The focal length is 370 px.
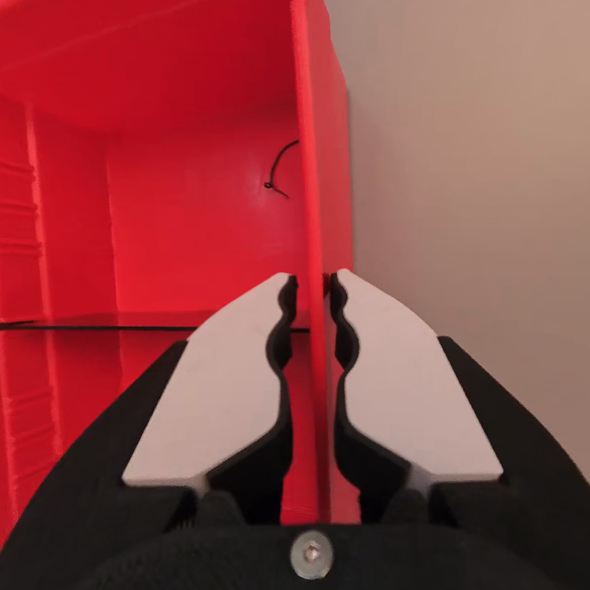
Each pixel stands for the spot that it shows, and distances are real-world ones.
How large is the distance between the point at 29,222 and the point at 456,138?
25.6cm

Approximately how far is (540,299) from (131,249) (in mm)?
265

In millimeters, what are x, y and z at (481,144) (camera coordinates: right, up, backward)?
(99, 79, -187)

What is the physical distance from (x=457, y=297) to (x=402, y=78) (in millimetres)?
124

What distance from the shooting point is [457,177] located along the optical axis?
192 millimetres

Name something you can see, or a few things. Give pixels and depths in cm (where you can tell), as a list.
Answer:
- black divider (93,328): 20.9 cm
- grey table (543,193): 17.7 cm
- red plastic bin (183,193): 25.7 cm
- small black tie (271,180)

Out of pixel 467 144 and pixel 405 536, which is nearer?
pixel 405 536

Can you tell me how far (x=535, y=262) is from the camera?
0.180 meters

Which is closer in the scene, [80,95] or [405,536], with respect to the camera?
[405,536]

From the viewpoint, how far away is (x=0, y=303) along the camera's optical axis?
22.4 cm

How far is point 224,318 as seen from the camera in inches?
4.13

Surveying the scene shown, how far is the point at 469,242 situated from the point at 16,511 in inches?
11.91

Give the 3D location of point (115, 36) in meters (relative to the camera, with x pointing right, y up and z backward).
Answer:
(-0.084, 0.123, -0.182)

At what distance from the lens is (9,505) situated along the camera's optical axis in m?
0.225

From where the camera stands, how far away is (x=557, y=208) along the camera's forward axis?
0.174 m

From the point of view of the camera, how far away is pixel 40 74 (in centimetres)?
21.0

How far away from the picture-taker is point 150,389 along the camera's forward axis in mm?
84

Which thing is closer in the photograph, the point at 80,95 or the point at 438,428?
the point at 438,428
